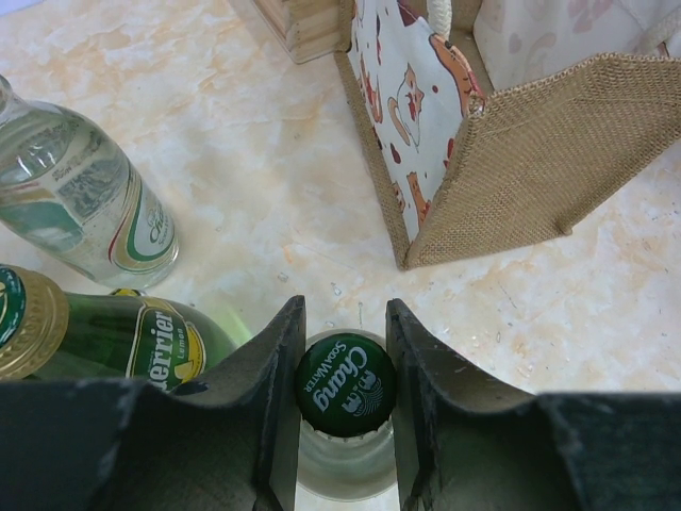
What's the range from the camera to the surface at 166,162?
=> About 0.326 m
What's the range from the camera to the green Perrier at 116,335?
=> About 0.133 m
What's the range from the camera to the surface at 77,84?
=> About 0.352 m
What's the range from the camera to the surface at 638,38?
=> About 0.222 m
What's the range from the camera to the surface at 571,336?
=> About 0.283 m
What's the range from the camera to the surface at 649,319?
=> About 0.290 m
